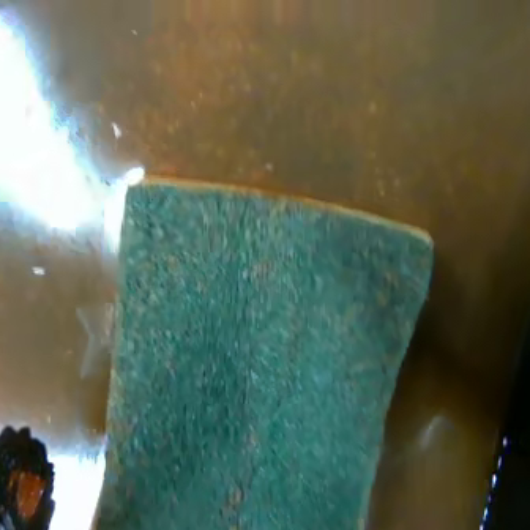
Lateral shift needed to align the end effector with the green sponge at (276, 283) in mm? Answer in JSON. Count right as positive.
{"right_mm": -4}
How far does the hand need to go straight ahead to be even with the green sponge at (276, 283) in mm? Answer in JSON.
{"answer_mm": 10}
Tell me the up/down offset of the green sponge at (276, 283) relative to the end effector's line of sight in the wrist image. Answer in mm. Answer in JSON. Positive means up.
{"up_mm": 33}
